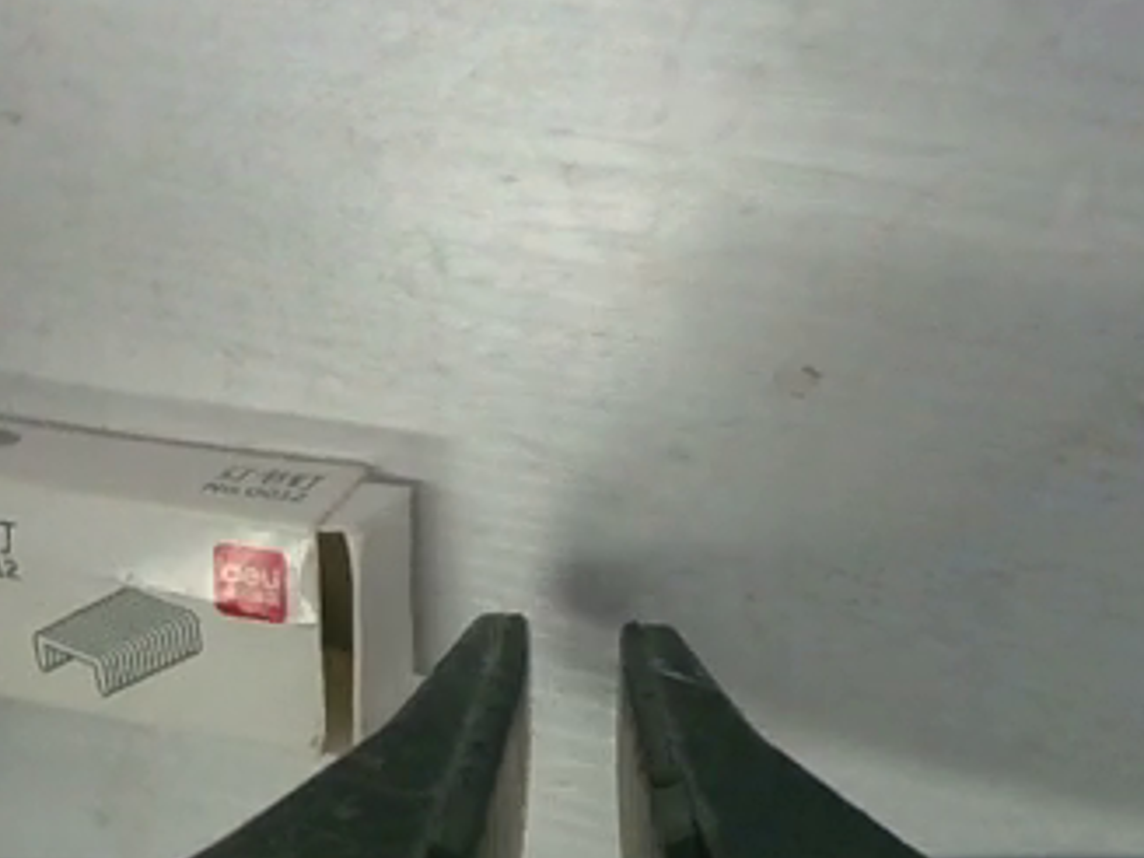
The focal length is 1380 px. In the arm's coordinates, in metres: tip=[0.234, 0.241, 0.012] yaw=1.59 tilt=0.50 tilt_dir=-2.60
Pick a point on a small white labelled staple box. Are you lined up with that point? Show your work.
Small white labelled staple box: pixel (166, 586)
Where the gripper would land: (598, 602)
Gap right in the picture ≈ -0.046 m
Gap up in the picture ≈ 0.004 m
Picture right, in the arm's axes = (cos(yaw), sin(yaw)) = (cos(1.59), sin(1.59)) = (-0.019, 1.000)
Picture up, in the arm's axes = (-sin(yaw), cos(yaw)) = (-1.000, -0.019)
Move = gap right * picture right + gap up * picture up = -0.046 * (-0.019, 1.000) + 0.004 * (-1.000, -0.019) = (-0.003, -0.046) m
Target = tip + move = (0.234, 0.241) + (-0.003, -0.046) = (0.231, 0.195) m
Length of the move = sqrt((-0.003)^2 + (-0.046)^2) = 0.046 m
Lined up (within 0.02 m)? 0.046 >= 0.02, so no
